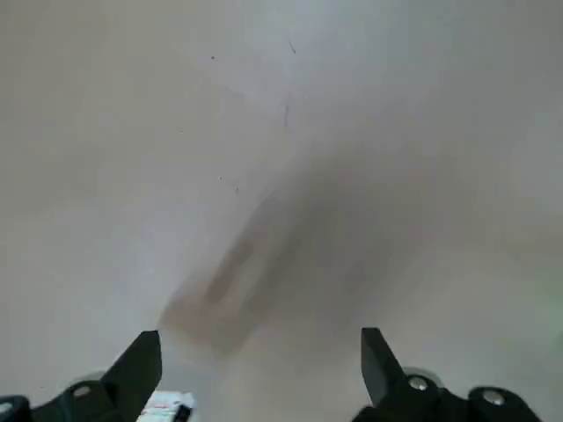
### Kindly provide the distance between the spot at pixel (450, 377) and the spot at pixel (18, 227). Report lengths in cm. Use a full sentence.
A straight line from the spot at pixel (450, 377) to the spot at pixel (18, 227) would be 74.9 centimetres long.

### Of the spot at pixel (450, 377) and the spot at pixel (153, 47), which has the smaller depth? Use a full sentence.
Looking at the spot at pixel (450, 377) and the spot at pixel (153, 47), what sits nearer the lens is the spot at pixel (153, 47).

### Identify the one closer to the camera: the spot at pixel (369, 95) or the spot at pixel (18, 227). Use a full sentence.
From the camera's viewpoint, the closer of the spot at pixel (369, 95) and the spot at pixel (18, 227) is the spot at pixel (369, 95).

### Please report the distance between the lens and the spot at pixel (230, 324). Report lengths in cm. Use a full sentence.
The camera depth at the spot at pixel (230, 324) is 56.9 centimetres.

### Report the depth value at the spot at pixel (296, 391). Report lengths in cm. Use a full sentence.
The z-distance from the camera to the spot at pixel (296, 391) is 61.3 centimetres.

### The spot at pixel (230, 324) from the spot at pixel (369, 95), distance (cm)? Use a full sentence.
As the crow flies, the spot at pixel (230, 324) to the spot at pixel (369, 95) is 41.4 centimetres.

### i need the depth for the spot at pixel (142, 77)
Report lengths in cm. Use a full sentence.
The distance from the camera to the spot at pixel (142, 77) comes out to 43.8 centimetres.

